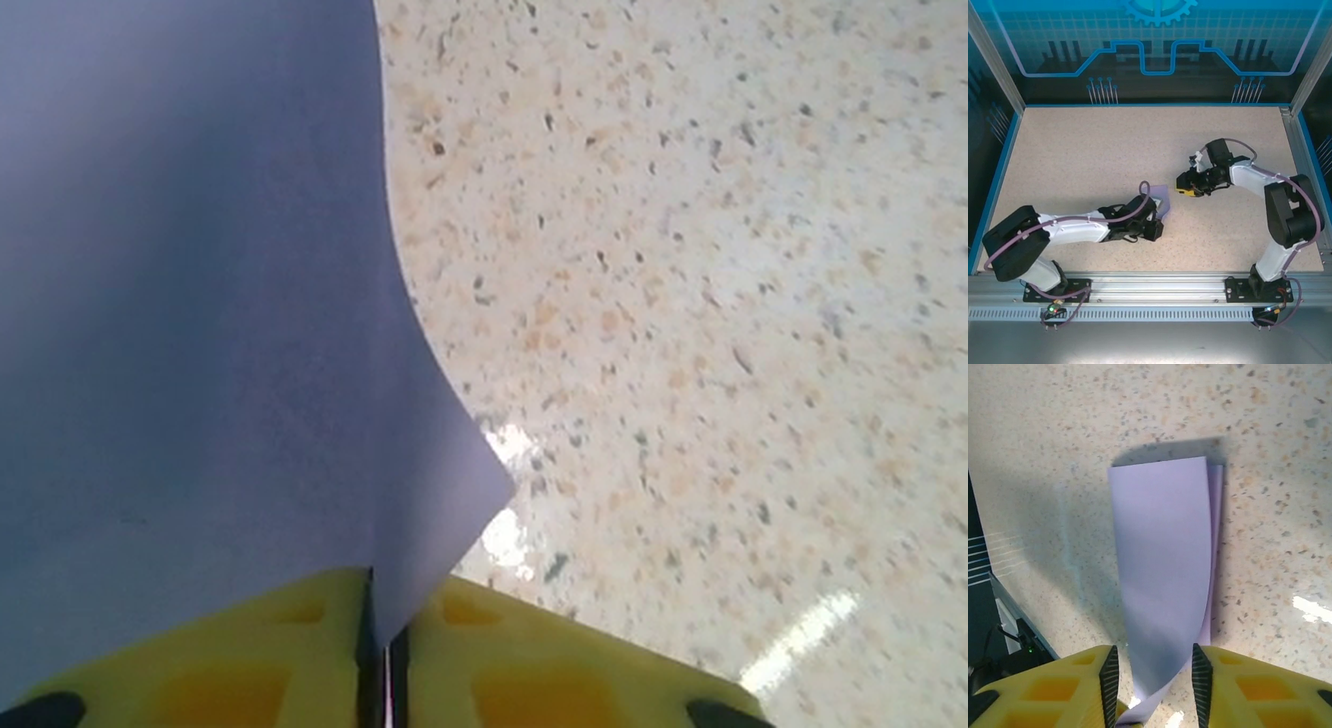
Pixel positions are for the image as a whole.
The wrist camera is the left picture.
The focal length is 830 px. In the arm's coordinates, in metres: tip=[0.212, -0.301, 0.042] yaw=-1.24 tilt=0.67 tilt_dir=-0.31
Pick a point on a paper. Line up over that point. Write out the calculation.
Paper: at (35, 220)
Where the gripper would land: (299, 550)
Offset right in the picture ≈ -0.036 m
Offset up in the picture ≈ 0.045 m
Picture right, in the arm's axes = (cos(yaw), sin(yaw)) = (cos(-1.24), sin(-1.24)) = (0.325, -0.946)
Picture up, in the arm's axes = (-sin(yaw), cos(yaw)) = (0.946, 0.325)
Move = offset right * picture right + offset up * picture up = -0.036 * (0.325, -0.946) + 0.045 * (0.946, 0.325) = (0.031, 0.049) m
Target = tip + move = (0.212, -0.301) + (0.031, 0.049) = (0.243, -0.252) m
Distance to move = sqrt(0.031^2 + 0.049^2) = 0.058 m
Lined up before the move (within 0.02 m)? 0.058 >= 0.02, so no
